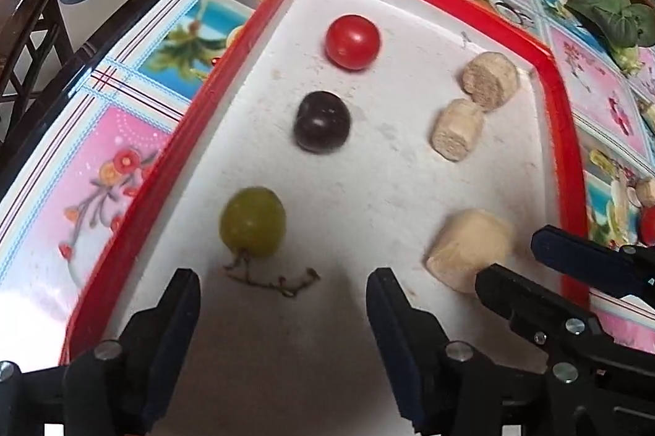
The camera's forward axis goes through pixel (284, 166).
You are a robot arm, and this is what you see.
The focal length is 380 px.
In cm, what is the displacement from the camera's optical center to the green grape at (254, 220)? Use the axes x right, y up, z backward. (-1.0, -1.5, -13.4)
